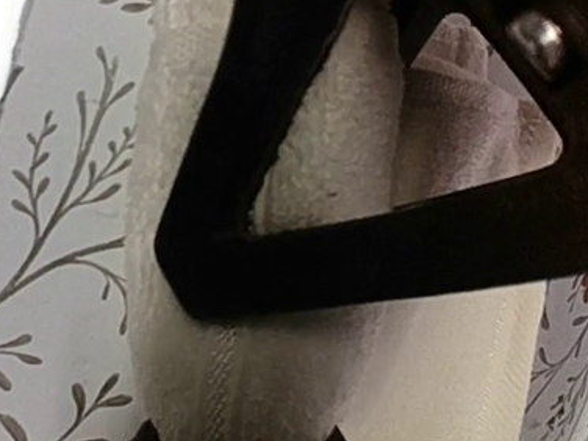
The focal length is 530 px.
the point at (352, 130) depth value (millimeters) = 74
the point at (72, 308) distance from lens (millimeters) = 102
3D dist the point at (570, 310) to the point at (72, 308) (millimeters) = 151
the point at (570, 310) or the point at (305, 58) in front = point at (305, 58)
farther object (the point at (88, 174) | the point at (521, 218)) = point at (88, 174)
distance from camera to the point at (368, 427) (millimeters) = 116
